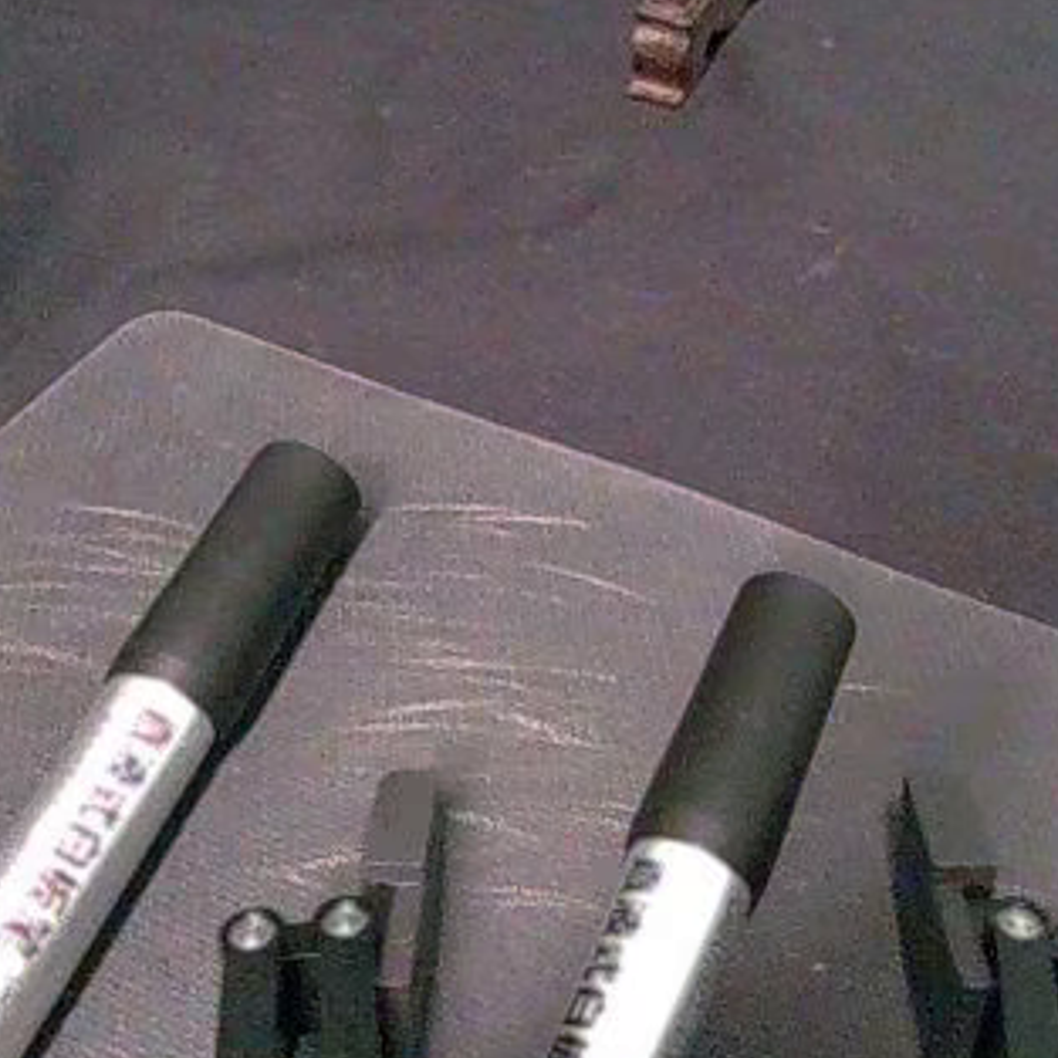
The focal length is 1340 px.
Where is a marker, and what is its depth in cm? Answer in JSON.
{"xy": [194, 670], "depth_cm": 18.4}
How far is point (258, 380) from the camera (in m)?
0.247
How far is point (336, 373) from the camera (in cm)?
24.9
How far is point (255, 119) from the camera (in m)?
0.310
